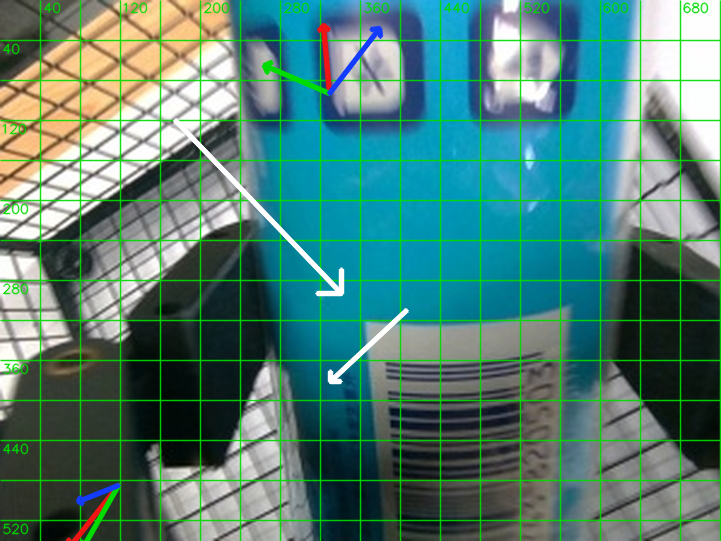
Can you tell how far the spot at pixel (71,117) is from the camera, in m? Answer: approx. 0.211 meters
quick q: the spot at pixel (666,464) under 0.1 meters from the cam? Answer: nope
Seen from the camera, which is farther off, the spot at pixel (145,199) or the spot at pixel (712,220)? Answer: the spot at pixel (145,199)
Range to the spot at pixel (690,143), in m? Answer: approx. 0.171 meters
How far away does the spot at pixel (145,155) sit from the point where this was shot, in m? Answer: approx. 0.222 meters
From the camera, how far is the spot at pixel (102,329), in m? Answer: approx. 0.229 meters
